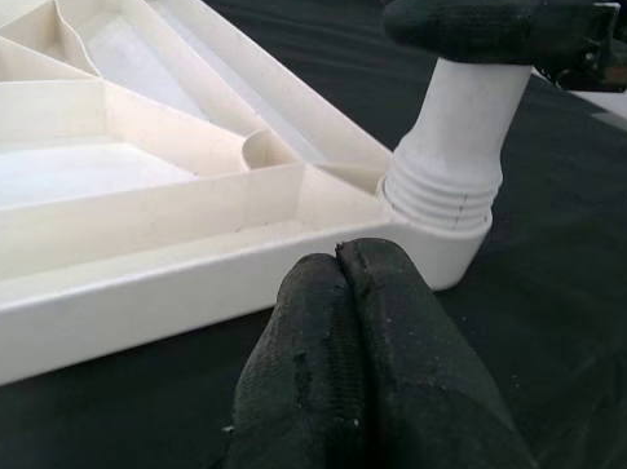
Depth comparison between point <392, 343> and point <282, 34>: which is farther?
Point <282, 34>
What's the range from the camera to point <172, 293>?
18.9 centimeters
Which lies at a shorter distance from the camera: point <269, 344> or point <181, 10>?
Point <269, 344>
From where the camera stands, is point <326, 49> or point <104, 333> closer?
Point <104, 333>
